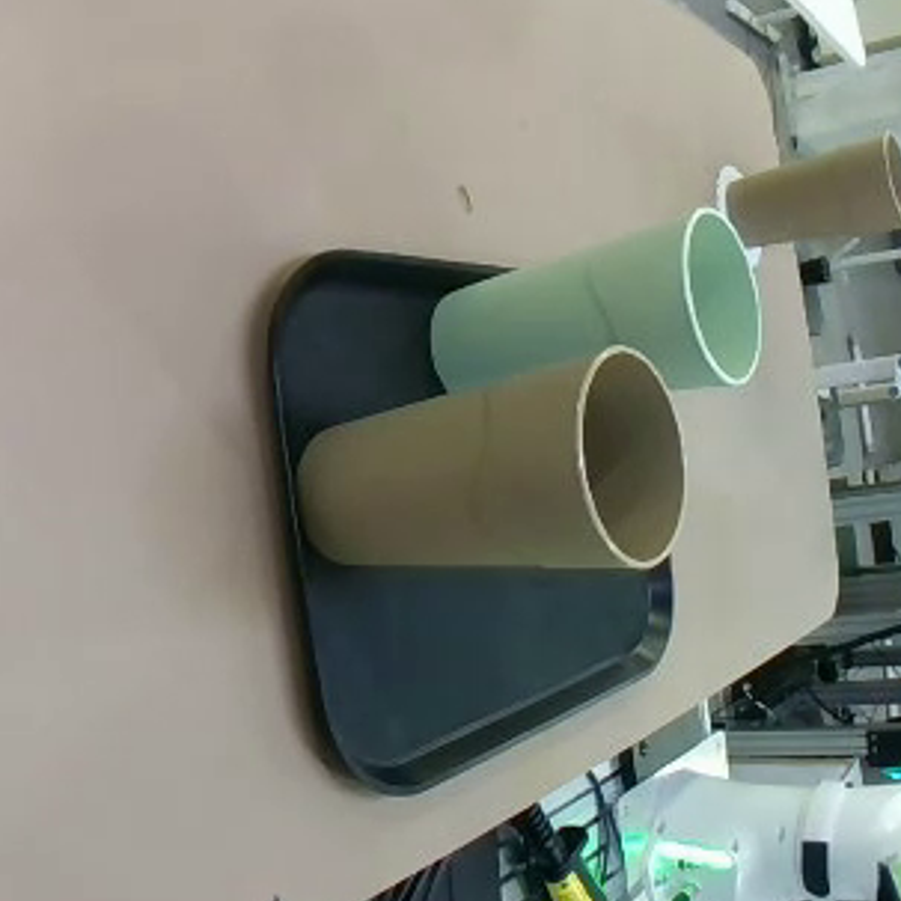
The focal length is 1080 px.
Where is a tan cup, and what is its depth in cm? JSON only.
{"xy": [548, 465], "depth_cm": 38.7}
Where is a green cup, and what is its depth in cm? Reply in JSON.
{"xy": [667, 292], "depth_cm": 47.7}
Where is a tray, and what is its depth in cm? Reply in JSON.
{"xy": [435, 664], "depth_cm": 54.8}
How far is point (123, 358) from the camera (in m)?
0.41
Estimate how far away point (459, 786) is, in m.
0.56
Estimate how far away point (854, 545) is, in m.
2.56
